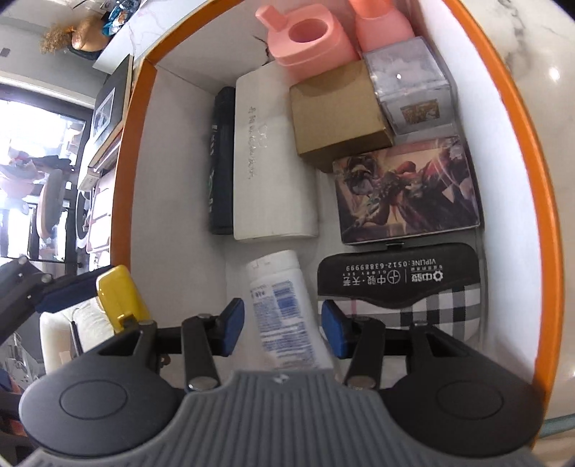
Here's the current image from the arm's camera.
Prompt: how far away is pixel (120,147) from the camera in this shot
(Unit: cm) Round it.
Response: Roughly 15 centimetres.

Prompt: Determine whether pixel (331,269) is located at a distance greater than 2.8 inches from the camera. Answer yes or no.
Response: Yes

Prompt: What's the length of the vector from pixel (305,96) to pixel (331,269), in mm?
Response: Looks like 111 millimetres.

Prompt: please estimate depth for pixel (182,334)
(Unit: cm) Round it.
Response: About 8 centimetres from the camera.

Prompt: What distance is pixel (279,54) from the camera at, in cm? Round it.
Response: The camera is 13 centimetres from pixel (279,54).

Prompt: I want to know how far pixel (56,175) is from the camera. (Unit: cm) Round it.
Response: 113 centimetres, roughly.

